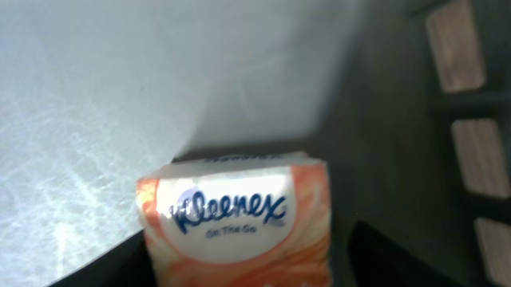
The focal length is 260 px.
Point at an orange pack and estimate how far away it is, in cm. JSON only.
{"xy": [235, 208], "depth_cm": 6.5}
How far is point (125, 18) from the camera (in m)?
0.089
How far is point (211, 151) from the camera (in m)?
0.095
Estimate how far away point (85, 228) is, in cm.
9.1
